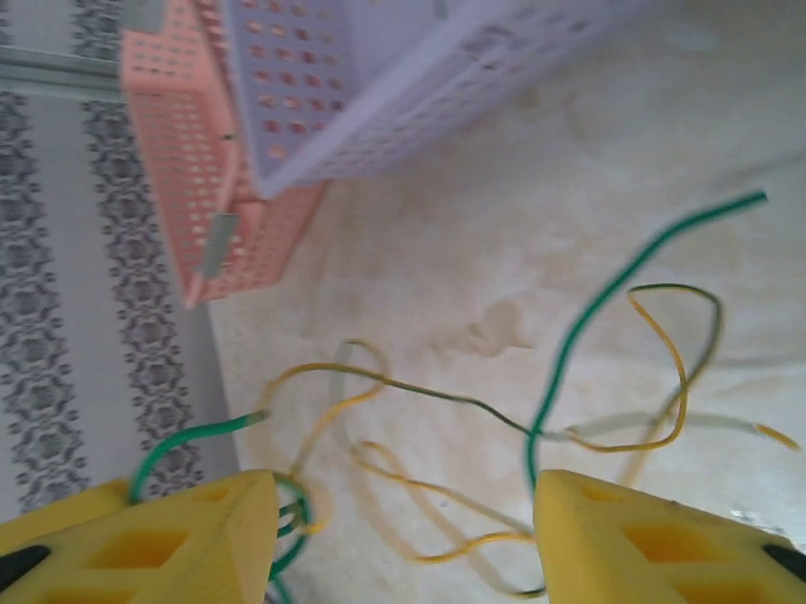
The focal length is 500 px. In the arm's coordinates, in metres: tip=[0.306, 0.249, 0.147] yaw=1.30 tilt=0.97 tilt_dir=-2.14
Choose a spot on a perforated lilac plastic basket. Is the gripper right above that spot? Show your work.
Perforated lilac plastic basket: at (348, 84)
Where the gripper would land: (721, 359)
Offset right in the picture ≈ -0.220 m
Offset up in the picture ≈ 0.127 m
Picture right, in the arm's axes = (cos(yaw), sin(yaw)) = (cos(1.30), sin(1.30)) = (0.267, 0.964)
Picture up, in the arm's axes = (-sin(yaw), cos(yaw)) = (-0.964, 0.267)
Move = offset right * picture right + offset up * picture up = -0.220 * (0.267, 0.964) + 0.127 * (-0.964, 0.267) = (-0.181, -0.178) m
New position = tip + move = (0.306, 0.249) + (-0.181, -0.178) = (0.125, 0.071) m
Distance to move = sqrt((-0.181)^2 + (-0.178)^2) = 0.254 m
Lined up (within 0.02 m)? 0.254 >= 0.02, so no
